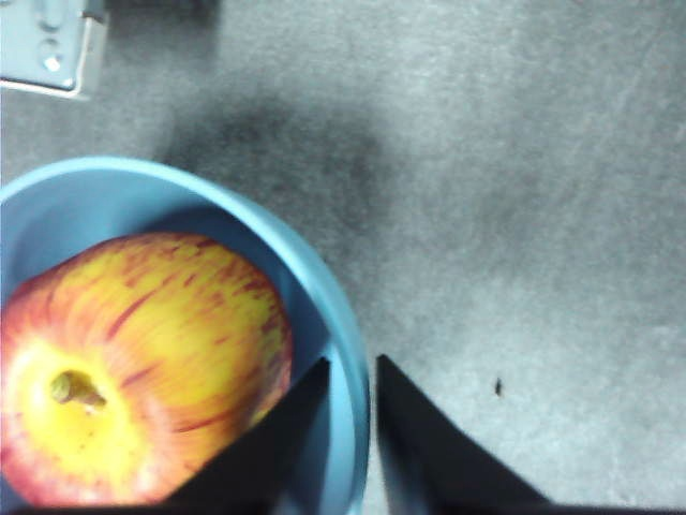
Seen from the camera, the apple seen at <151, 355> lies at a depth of 0.101 meters.
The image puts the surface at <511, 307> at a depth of 0.146 meters.
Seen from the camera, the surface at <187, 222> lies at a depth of 0.139 meters.
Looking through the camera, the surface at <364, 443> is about 0.100 meters away.
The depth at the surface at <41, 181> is 0.111 meters.
